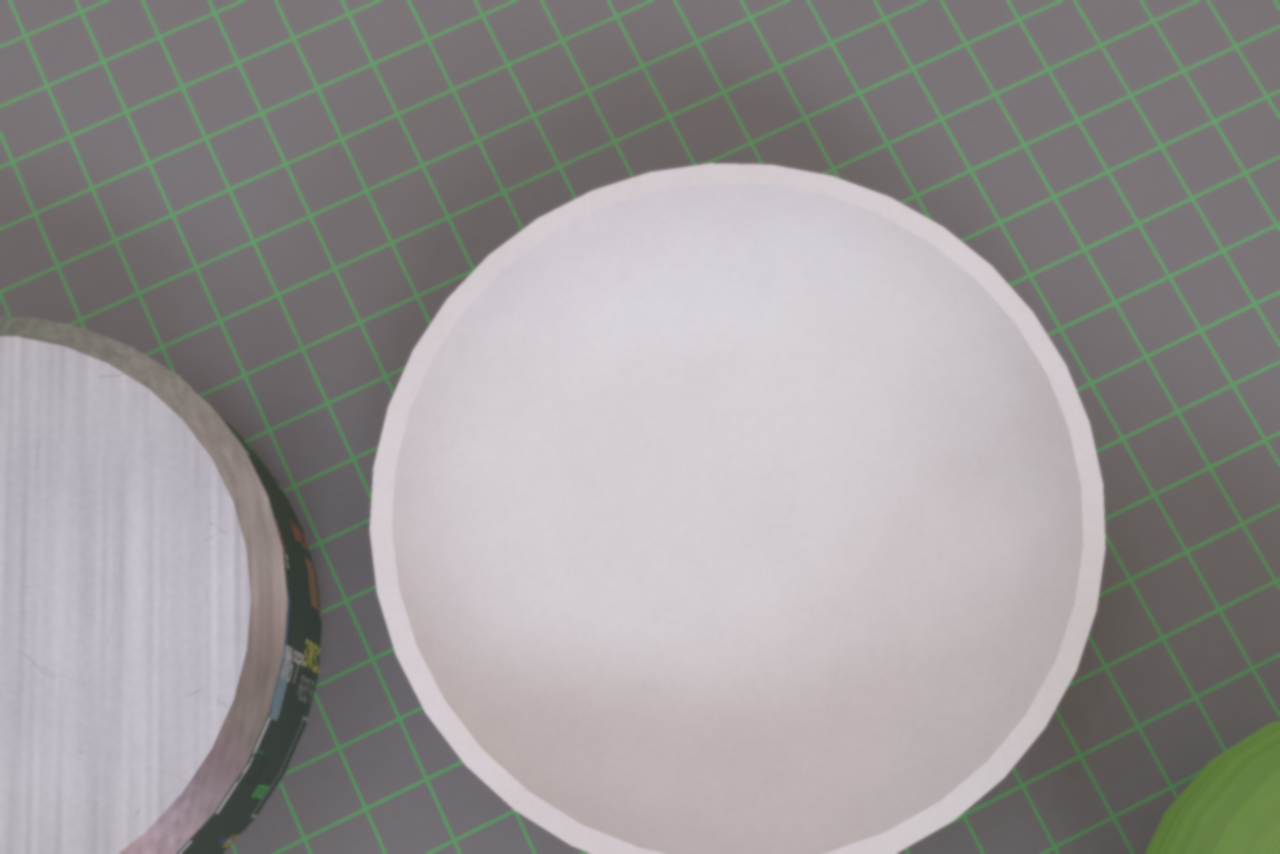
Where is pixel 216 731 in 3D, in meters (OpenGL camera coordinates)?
(-0.055, -0.040, -0.231)

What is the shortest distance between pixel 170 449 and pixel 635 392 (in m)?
0.072

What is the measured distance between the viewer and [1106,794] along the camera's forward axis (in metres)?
0.263

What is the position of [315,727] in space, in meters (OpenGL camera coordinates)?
(-0.048, -0.045, -0.266)

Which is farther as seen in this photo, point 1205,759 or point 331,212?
point 331,212

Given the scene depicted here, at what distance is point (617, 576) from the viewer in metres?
0.267

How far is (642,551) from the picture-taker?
0.879 ft

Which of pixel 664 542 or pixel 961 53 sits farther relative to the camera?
pixel 961 53

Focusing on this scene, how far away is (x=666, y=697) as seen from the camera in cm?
26.3

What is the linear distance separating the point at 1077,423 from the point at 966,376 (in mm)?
21

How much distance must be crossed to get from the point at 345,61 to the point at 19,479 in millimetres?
92

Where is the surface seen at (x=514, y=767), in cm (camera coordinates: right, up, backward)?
(-1.7, -4.6, -24.2)

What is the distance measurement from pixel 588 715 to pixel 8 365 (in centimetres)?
9.5

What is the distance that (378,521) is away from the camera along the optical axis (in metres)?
0.245

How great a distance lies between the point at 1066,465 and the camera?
25.0 cm

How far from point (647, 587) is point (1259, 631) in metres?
0.093

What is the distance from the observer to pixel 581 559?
268mm

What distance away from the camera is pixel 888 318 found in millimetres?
268

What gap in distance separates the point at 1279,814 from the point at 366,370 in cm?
14.7

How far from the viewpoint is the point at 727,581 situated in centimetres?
26.7
